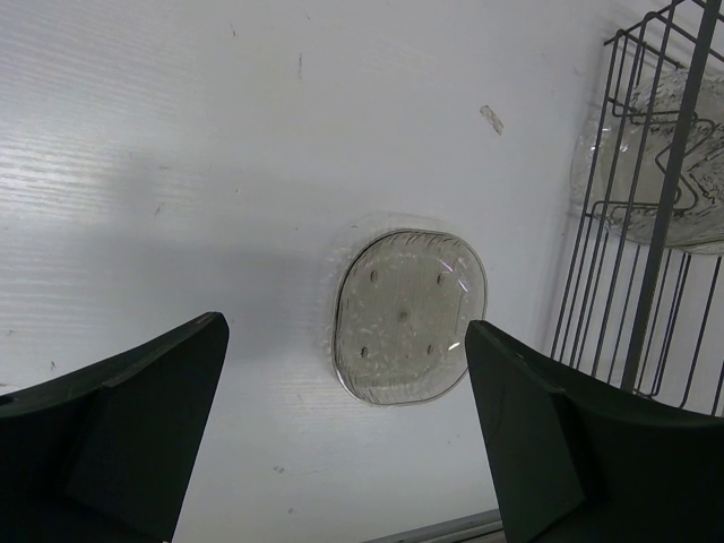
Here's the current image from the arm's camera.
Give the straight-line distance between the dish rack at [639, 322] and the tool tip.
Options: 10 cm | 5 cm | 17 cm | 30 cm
30 cm
